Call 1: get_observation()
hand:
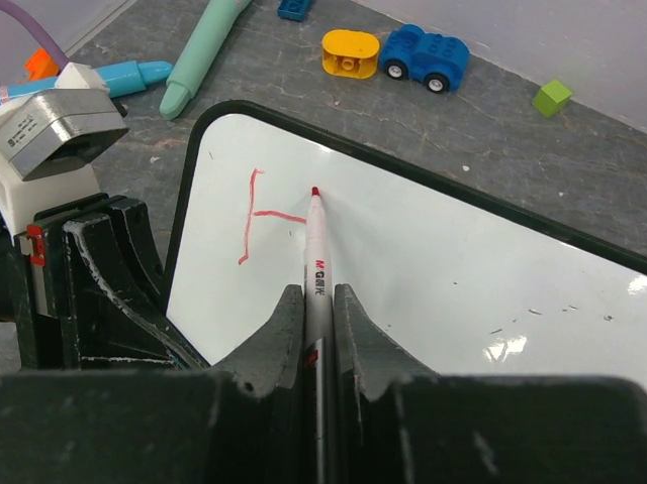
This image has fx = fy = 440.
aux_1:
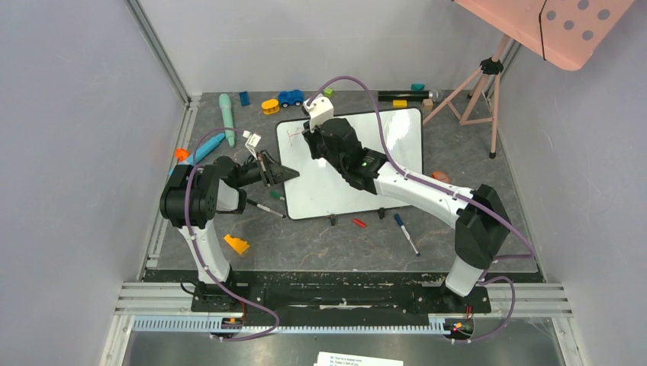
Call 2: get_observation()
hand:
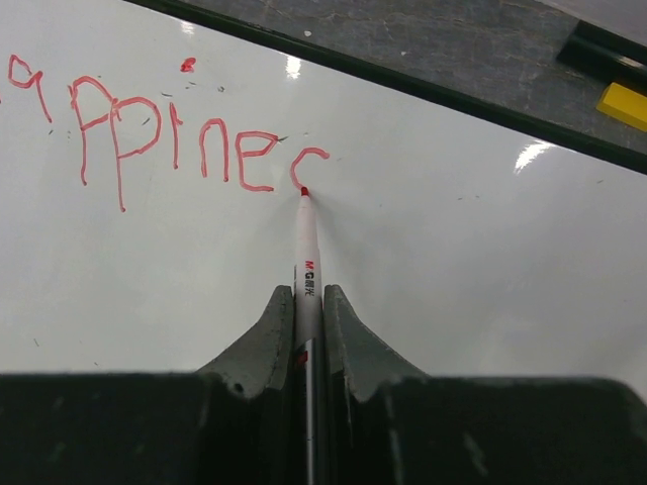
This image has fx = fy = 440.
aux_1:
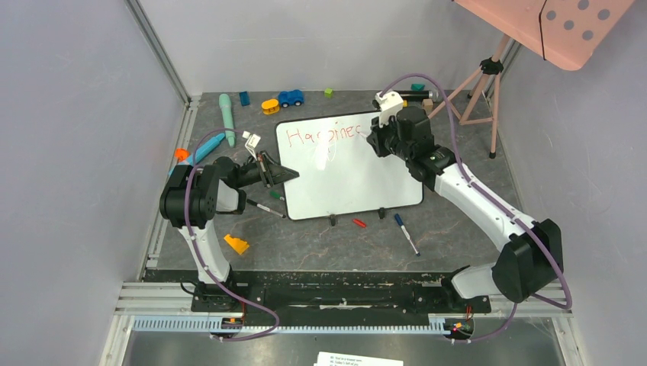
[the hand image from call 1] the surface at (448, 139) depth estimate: 466 millimeters.
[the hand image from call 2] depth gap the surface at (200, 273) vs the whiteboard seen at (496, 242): 49 millimeters.
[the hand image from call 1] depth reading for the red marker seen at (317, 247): 150 millimeters.
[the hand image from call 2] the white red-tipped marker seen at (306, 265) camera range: 148 millimeters.
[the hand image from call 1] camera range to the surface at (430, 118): 478 millimeters.
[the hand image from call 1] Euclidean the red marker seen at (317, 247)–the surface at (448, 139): 362 millimeters.
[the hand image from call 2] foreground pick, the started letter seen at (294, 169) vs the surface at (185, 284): The started letter seen at (294, 169).
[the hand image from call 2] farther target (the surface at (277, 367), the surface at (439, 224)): The surface at (439, 224).
